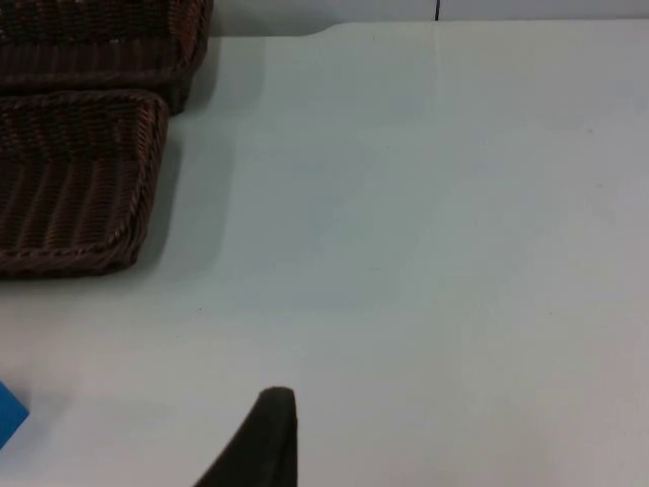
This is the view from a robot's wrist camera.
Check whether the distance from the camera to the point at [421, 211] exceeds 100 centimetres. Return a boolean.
false
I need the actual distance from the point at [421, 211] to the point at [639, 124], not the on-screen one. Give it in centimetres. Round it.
23 centimetres
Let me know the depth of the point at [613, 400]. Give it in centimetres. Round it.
41 centimetres
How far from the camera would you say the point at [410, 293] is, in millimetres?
472 millimetres
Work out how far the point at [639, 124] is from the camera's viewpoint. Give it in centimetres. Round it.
58 centimetres
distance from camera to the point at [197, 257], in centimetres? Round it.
51 centimetres
